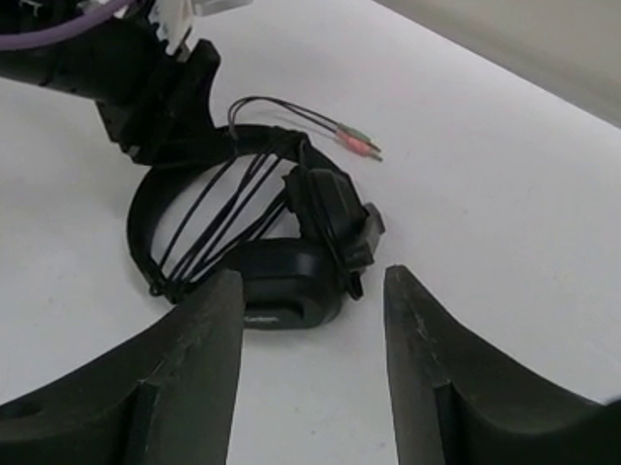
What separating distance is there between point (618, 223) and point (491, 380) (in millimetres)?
474

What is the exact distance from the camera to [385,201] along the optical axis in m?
0.532

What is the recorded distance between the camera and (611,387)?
431 millimetres

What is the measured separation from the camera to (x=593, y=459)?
37 mm

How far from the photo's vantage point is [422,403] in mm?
84

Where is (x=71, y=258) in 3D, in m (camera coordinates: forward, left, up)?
(0.522, 0.185, -0.020)

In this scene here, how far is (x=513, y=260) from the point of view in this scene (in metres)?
0.493

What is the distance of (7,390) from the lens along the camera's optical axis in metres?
0.462

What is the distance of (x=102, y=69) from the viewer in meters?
0.400

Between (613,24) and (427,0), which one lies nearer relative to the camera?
(613,24)

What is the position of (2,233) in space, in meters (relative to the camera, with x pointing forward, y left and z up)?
(0.541, 0.248, 0.000)

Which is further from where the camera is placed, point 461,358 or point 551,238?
point 551,238

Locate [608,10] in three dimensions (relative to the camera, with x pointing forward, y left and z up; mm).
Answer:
(522, -245, 182)

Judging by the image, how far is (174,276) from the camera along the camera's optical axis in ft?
1.586

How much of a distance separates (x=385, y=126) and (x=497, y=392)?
516 mm

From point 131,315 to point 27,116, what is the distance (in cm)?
24.9

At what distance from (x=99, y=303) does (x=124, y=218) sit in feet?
0.255

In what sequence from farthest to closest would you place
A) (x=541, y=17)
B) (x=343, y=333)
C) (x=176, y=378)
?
(x=541, y=17) > (x=343, y=333) > (x=176, y=378)

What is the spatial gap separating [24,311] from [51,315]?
2.1cm

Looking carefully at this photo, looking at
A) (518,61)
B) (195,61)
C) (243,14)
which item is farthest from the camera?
(243,14)

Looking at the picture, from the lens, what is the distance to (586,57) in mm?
566

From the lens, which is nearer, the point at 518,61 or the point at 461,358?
the point at 461,358

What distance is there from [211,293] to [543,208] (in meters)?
0.442
